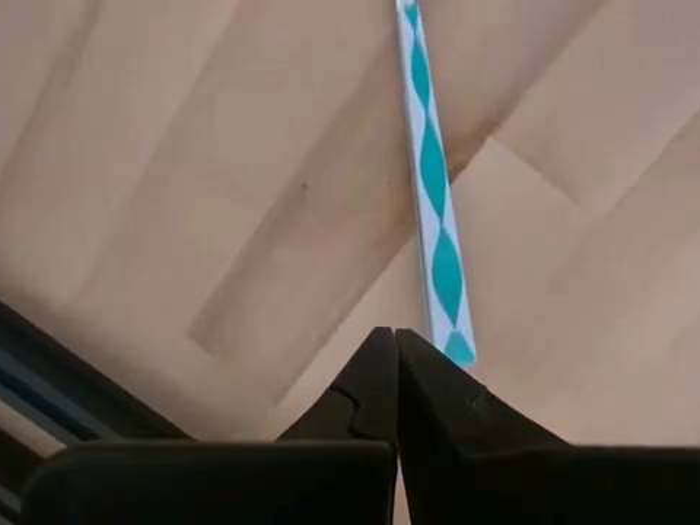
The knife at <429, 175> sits 0.15 m from the camera.
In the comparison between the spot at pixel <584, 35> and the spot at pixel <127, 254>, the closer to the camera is the spot at pixel <584, 35>.
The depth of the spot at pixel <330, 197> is 0.17 m.
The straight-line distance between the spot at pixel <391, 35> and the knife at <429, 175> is 0.05 m.
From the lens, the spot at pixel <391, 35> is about 0.15 m away.
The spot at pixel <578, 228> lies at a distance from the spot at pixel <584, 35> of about 0.06 m.
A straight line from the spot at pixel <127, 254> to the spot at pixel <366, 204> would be 0.09 m long.
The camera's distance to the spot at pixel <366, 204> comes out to 0.17 m.
